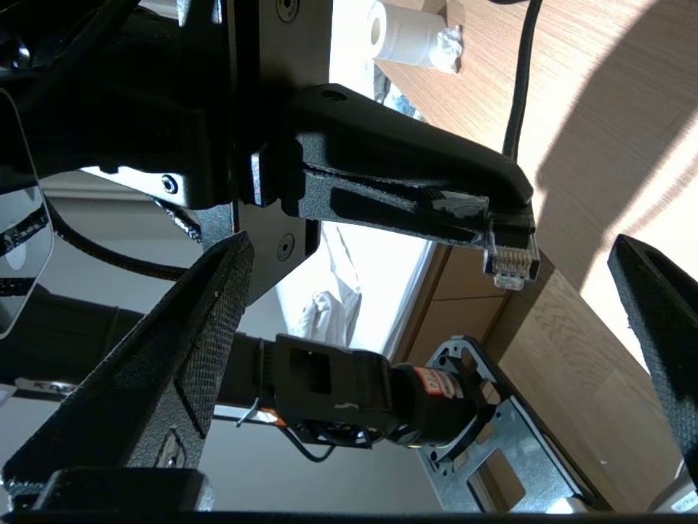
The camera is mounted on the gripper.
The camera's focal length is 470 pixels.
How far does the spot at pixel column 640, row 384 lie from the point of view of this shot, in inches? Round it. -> Approximately 44 inches
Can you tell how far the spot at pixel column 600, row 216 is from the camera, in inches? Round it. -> Approximately 15 inches
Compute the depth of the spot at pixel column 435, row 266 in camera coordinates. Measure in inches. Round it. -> Approximately 51 inches
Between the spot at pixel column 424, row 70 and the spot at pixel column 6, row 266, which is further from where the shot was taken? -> The spot at pixel column 424, row 70
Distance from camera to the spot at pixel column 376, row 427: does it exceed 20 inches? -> Nope
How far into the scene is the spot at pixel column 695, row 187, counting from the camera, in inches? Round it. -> Approximately 12 inches
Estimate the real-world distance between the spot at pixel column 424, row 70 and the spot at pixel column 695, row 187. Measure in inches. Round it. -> Approximately 17 inches
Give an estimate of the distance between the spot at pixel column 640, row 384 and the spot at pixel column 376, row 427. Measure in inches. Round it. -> Approximately 39 inches
